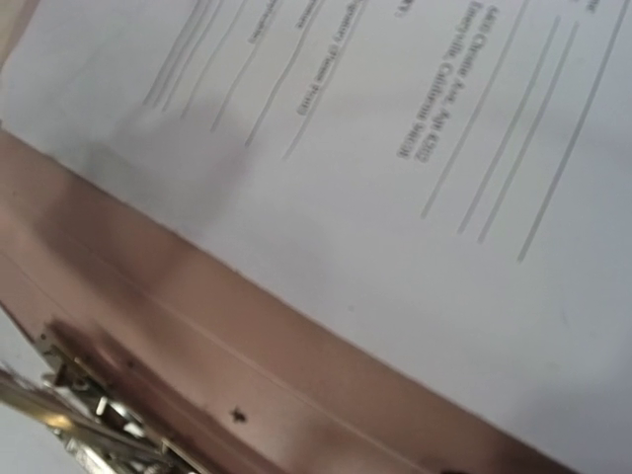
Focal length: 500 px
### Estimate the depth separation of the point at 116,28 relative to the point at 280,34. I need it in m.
0.035 m

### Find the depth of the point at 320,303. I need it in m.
0.114 m

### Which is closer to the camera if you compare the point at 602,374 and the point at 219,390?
The point at 602,374

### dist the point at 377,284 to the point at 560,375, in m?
0.042 m

